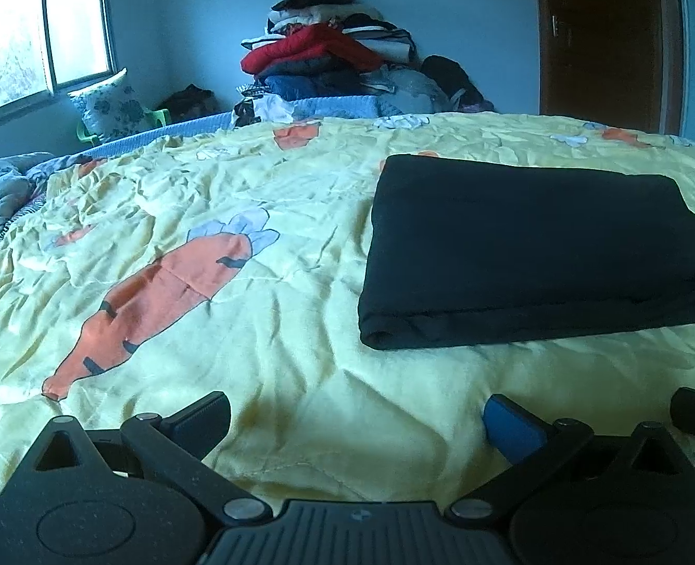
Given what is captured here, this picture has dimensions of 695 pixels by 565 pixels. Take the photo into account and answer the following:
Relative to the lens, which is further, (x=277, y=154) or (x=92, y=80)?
(x=92, y=80)

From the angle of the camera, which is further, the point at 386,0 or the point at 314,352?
the point at 386,0

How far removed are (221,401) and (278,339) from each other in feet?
0.234

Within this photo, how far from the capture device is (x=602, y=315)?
16.0 centimetres

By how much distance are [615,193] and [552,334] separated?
16.7 cm

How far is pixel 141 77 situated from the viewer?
88.12 inches

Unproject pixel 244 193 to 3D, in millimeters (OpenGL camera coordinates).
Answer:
(-110, 95, -399)

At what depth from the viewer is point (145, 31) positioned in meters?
2.174

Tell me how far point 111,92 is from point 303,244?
2327mm

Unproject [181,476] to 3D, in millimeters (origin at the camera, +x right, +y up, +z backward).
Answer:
(-35, -40, -68)

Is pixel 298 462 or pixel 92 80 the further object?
pixel 92 80

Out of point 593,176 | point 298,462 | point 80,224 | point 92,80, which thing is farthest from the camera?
point 92,80

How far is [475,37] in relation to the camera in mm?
1958

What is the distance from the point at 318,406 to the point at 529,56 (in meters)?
2.574

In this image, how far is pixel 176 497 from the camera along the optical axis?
5.9cm

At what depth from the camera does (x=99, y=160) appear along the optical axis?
749 millimetres

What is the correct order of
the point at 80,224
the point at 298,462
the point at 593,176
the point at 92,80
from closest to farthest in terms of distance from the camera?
the point at 298,462, the point at 593,176, the point at 80,224, the point at 92,80

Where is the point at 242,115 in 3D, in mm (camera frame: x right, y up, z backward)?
(-276, 438, -926)

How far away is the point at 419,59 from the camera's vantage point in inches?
81.26

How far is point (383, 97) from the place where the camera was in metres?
1.840

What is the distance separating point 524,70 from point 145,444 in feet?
8.603

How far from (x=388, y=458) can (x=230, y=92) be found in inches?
115.52

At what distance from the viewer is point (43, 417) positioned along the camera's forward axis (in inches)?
6.06
